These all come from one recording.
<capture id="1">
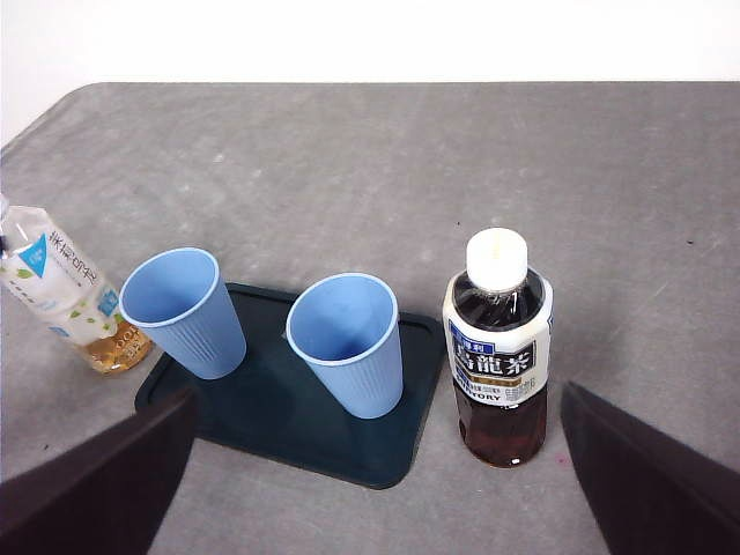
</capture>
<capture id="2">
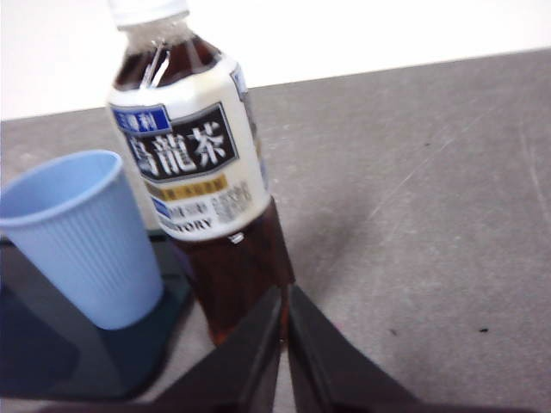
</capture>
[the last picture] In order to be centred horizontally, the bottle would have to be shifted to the right.
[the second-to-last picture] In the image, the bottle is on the right.
